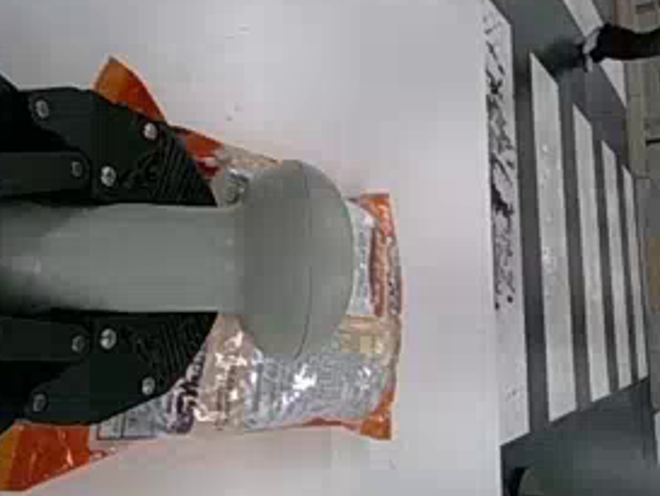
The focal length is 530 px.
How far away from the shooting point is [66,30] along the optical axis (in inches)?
10.26

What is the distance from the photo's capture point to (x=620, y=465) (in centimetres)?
410.1

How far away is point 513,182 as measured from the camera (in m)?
2.77

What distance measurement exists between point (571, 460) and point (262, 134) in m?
3.49

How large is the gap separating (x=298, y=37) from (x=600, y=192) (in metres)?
4.68

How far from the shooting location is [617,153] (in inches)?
202.38

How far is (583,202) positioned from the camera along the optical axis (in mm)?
3910

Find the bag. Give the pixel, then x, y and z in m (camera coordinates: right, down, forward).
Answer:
(305, 385), at (-0.012, 0.070, 0.269)

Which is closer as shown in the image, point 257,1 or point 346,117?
point 257,1

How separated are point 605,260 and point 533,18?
2167 millimetres

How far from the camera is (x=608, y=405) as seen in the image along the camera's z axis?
3.94 metres

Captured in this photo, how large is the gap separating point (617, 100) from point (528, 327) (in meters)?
3.90

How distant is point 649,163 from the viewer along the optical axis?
5.86 meters

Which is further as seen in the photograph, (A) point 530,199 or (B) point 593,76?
(B) point 593,76

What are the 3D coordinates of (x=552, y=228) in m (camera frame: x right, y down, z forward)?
(1.420, -0.123, 3.232)

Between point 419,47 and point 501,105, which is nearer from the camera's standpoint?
point 419,47

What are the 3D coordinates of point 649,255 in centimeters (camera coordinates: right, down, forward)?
(382.8, 8.7, 595.2)

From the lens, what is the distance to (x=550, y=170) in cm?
331.1
